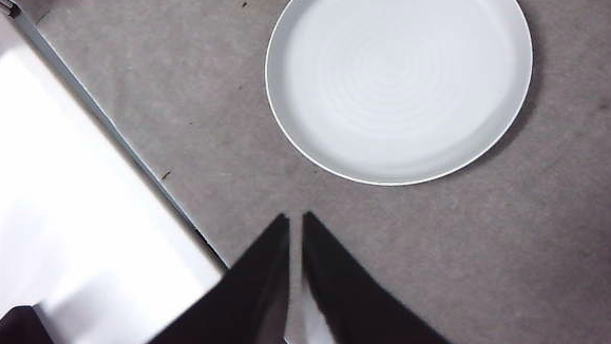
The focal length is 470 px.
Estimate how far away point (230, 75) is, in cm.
39.1
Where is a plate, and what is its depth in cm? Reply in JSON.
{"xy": [398, 55], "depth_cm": 35.3}
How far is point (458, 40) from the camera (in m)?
0.343
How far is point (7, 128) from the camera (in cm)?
43.2
